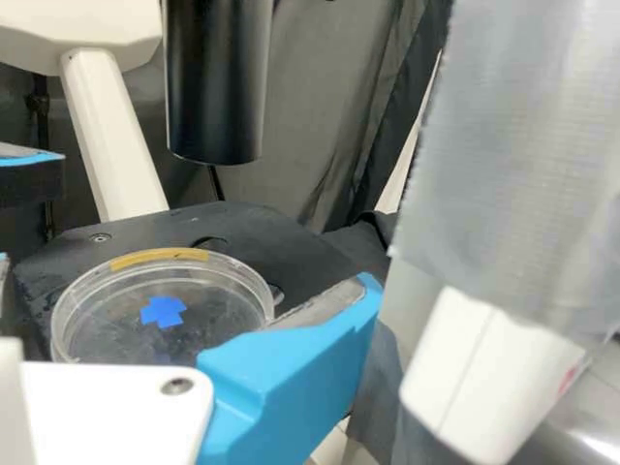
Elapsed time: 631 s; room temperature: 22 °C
How far away from the viewer does the surface at (441, 17) sit (mm)? Just the number.
909
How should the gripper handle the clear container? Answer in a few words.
Gently by the rim, keeping it level.
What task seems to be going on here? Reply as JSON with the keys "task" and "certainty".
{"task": "handling or positioning a round dish on a dark platform", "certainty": "moderate"}
how much farther is the surface at (338, 18) compared to the black microscope stage at (305, 266)
(in mm) Just the number.
583
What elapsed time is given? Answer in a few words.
631 s
Depth reading at the surface at (389, 398) (mm)? Just the number.
127
Is it the surface at (403, 244) or the surface at (566, 286) that's closer to the camera?
surface at (566, 286)
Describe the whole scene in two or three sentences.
A clear, shallow round dish with a bright blue piece in it sits on a dark platform, with a black cylinder hanging above. Blue and white gripper parts are in the foreground, and a grey-wrapped object with a white end is on the right. Dark fabric hangs in the background.
